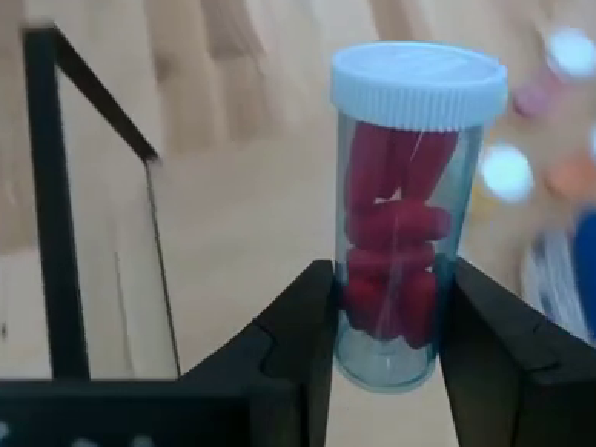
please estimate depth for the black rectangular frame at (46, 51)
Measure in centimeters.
17.9 centimetres.
